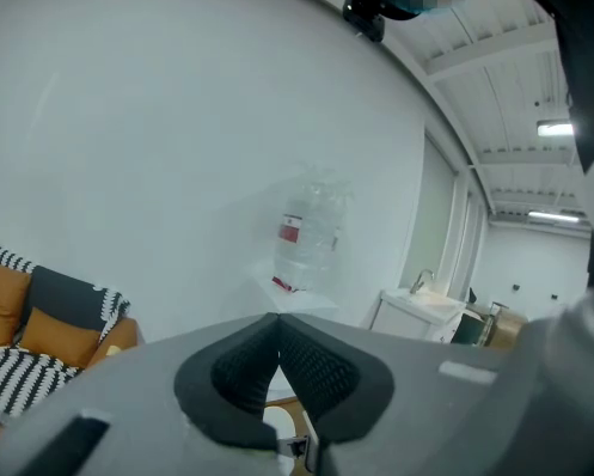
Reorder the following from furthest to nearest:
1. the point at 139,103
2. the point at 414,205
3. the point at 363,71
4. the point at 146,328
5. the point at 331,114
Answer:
the point at 414,205, the point at 363,71, the point at 331,114, the point at 146,328, the point at 139,103

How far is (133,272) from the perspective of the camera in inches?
23.51

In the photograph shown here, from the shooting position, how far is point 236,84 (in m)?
0.656

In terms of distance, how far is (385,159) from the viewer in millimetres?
1192

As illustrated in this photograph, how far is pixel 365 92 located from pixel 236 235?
1290 millimetres

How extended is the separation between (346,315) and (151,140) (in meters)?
1.499

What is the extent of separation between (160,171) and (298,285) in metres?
0.743

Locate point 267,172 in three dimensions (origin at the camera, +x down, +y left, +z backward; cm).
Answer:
(-30.6, 13.7, -80.5)

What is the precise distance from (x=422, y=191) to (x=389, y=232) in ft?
3.258

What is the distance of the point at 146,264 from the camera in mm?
621

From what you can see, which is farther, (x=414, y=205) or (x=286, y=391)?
(x=414, y=205)

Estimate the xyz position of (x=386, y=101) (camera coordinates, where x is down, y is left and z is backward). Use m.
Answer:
(-1.062, -0.734, -1.145)

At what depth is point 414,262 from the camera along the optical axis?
6.245ft

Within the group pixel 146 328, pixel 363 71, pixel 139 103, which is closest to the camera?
pixel 139 103

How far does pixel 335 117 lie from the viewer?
93.7cm

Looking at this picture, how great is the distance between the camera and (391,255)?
4.544 feet

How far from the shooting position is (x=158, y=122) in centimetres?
54.2

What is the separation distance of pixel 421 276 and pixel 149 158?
224.3cm

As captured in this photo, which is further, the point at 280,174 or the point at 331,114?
the point at 331,114

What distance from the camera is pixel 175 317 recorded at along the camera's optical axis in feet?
2.331

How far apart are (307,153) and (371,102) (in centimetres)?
73.5

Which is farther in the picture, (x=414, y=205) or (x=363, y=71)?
(x=414, y=205)

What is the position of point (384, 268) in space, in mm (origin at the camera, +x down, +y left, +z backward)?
(242, -685, -1361)
